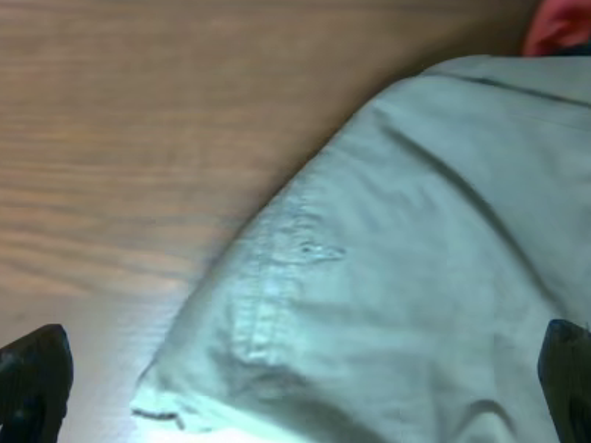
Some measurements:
To line up with the grey garment located at x=535, y=190, should the gripper slide right or left?

Right

Up or down: where is the grey garment located at x=535, y=190 in the image relative to the cloth located at x=572, y=8?

Down

As seen in the picture, which way should the gripper move horizontally to close the gap between itself and the cloth located at x=572, y=8?

Right

